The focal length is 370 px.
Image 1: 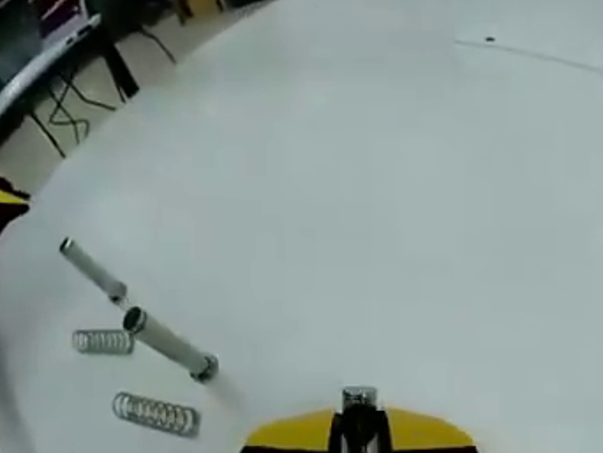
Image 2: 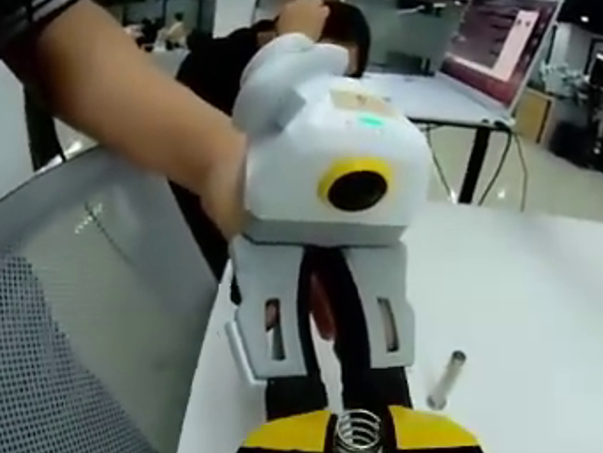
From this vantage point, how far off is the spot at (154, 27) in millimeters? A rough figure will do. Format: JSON {"answer_mm": 4941}
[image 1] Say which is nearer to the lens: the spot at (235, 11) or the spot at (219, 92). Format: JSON {"answer": "spot at (219, 92)"}
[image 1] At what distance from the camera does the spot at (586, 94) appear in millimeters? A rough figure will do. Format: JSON {"answer_mm": 228}
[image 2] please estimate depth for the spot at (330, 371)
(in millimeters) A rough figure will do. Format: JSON {"answer_mm": 290}
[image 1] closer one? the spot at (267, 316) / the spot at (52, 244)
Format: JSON {"answer": "spot at (267, 316)"}
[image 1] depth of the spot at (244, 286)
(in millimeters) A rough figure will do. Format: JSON {"answer_mm": 209}
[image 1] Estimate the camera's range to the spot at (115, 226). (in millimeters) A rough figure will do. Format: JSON {"answer_mm": 306}
